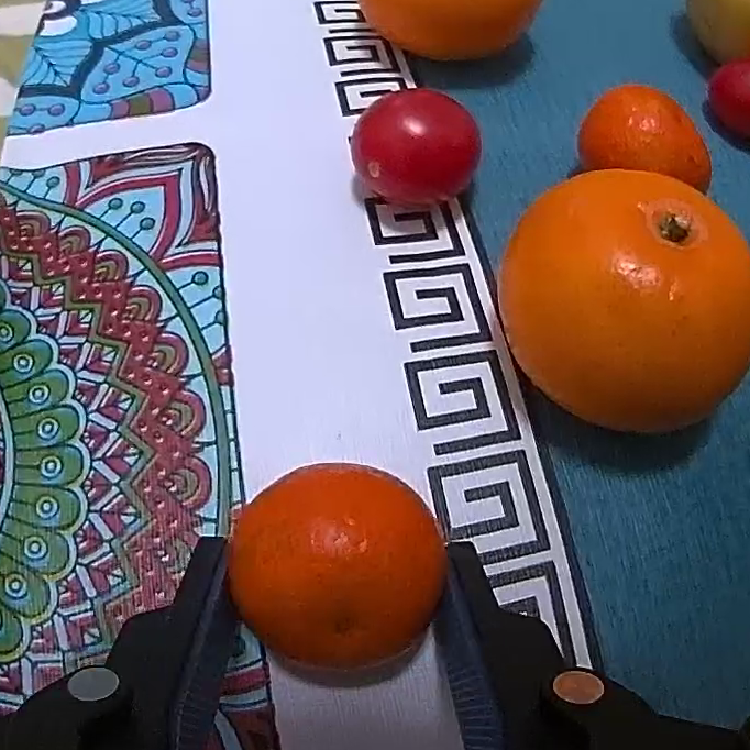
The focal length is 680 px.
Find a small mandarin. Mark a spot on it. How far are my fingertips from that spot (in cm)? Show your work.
Where the fingertips would meet: pixel (335, 563), depth: about 13.1 cm
Small mandarin: pixel (338, 566), depth: about 10.2 cm
Ahead = object depth - fingertip depth = 10.2 - 13.1 = -2.9 cm
Right of the fingertips: about 0.0 cm
Down from the fingertips: about -0.7 cm
Total distance = sqrt(ahead^2 + right^2 + down^2) = sqrt((-2.9)^2 + 0.0^2 + (-0.7)^2) = 3.0 cm
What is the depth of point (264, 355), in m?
0.152
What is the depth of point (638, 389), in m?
0.118
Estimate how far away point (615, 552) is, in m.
0.132
